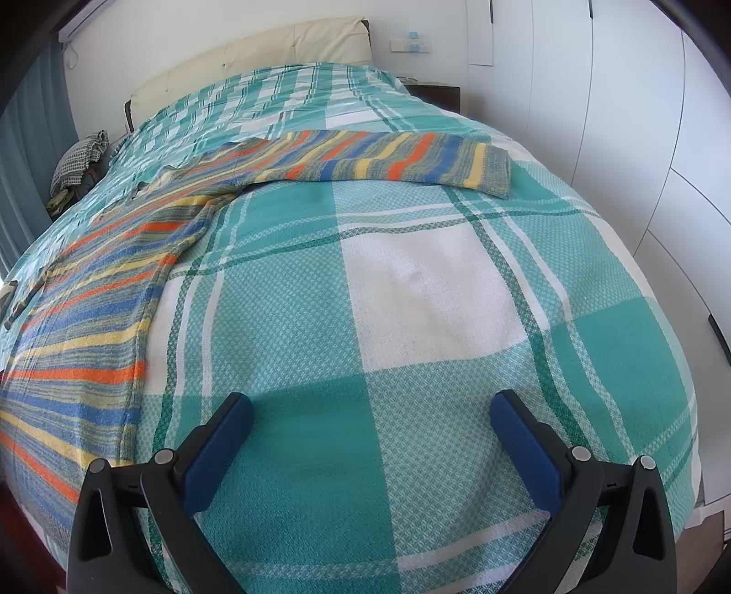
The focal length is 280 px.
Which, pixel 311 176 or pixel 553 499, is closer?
pixel 553 499

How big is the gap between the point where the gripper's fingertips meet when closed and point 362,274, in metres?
0.056

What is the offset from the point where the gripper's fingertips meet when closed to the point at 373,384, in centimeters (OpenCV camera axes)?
(0.1, -1.1, -3.0)

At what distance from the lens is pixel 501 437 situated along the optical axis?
0.078m

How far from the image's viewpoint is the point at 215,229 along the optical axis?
0.633ft

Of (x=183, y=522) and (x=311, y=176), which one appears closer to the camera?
(x=183, y=522)

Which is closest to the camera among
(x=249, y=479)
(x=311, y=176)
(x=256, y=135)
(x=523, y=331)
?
(x=249, y=479)

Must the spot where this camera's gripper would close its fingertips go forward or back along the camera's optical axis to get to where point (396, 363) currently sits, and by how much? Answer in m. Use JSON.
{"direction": "back", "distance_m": 0.026}

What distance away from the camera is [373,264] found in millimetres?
137

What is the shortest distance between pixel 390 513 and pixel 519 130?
156.5 cm

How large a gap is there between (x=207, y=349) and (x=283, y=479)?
0.234ft

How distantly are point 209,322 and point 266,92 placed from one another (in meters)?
1.406

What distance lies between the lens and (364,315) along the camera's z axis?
11.9 cm

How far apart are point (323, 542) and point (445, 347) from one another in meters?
0.083

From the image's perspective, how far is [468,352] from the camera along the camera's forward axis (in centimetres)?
10.1

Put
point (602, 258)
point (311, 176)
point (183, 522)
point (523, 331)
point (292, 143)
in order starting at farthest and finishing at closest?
1. point (292, 143)
2. point (311, 176)
3. point (602, 258)
4. point (523, 331)
5. point (183, 522)

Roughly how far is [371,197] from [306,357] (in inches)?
4.83

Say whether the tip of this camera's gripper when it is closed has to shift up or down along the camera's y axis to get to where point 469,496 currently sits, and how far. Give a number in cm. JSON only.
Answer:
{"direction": "down", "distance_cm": 2.1}

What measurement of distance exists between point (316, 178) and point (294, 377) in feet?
0.575

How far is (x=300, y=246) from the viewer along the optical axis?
154mm

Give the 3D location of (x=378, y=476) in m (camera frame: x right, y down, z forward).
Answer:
(0.003, 0.052, 0.080)

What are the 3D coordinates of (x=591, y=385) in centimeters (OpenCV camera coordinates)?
(8.8, 2.8, 8.3)

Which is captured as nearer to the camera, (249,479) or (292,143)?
(249,479)

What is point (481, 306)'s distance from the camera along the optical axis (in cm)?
11.2

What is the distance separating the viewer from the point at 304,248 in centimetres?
15.3

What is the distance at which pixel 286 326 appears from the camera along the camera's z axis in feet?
0.395

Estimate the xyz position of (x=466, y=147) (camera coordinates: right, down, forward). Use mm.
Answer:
(96, -163, 230)
